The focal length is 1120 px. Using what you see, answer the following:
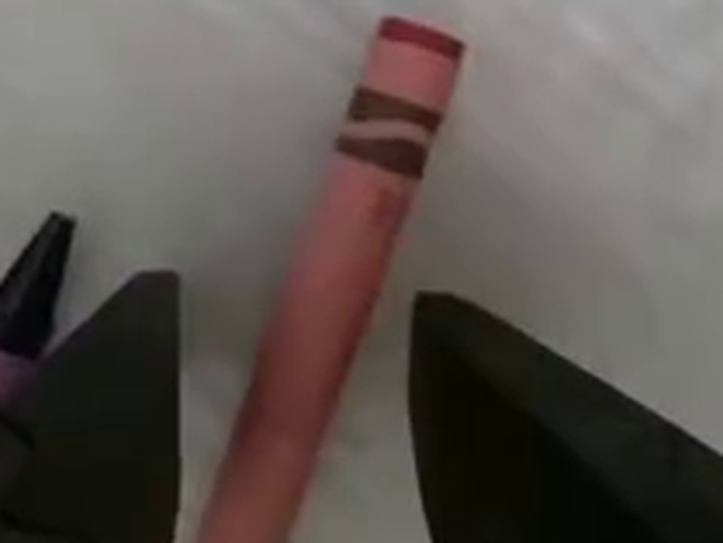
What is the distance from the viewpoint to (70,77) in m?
0.091

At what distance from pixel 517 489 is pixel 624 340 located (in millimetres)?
27

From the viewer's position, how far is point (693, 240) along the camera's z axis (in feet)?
0.328

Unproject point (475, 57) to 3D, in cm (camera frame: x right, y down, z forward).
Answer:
(1.0, -1.9, 9.7)

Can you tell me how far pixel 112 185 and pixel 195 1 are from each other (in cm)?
1.7

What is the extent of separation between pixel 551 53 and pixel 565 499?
3.8cm

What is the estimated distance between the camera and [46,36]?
0.295ft

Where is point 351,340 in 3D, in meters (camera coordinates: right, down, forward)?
(-0.001, 0.006, 0.100)

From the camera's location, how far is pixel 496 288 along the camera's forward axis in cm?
10.0

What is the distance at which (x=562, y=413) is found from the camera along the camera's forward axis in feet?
0.259

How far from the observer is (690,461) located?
74 millimetres

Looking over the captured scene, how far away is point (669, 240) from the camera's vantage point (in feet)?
0.326

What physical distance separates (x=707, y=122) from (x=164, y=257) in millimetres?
48

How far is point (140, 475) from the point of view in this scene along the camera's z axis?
2.65 inches

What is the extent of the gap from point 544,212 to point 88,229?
0.039 meters

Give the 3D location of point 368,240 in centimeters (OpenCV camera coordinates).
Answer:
(0.0, -0.3, 9.8)

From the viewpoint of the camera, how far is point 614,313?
0.328 ft
